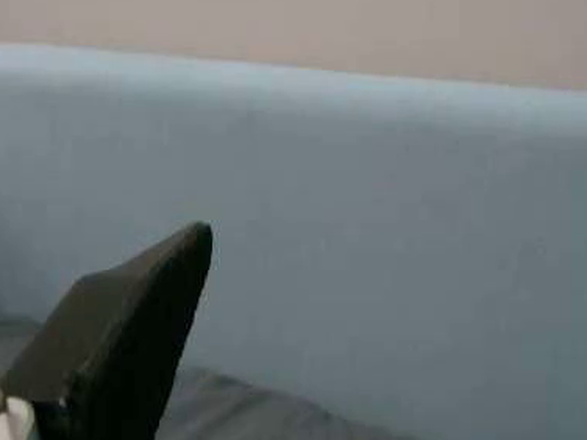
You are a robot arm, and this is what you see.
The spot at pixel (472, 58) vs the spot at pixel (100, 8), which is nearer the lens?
The spot at pixel (472, 58)
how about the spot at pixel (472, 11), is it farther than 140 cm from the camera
No
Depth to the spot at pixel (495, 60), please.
About 70.0 cm
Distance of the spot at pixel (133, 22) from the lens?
About 89.3 cm
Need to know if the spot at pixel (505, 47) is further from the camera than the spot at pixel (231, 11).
No
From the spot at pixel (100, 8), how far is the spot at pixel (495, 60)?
About 64.8 cm
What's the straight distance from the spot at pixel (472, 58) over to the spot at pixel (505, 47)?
About 4.7 cm
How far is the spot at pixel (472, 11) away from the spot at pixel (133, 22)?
About 54.9 cm
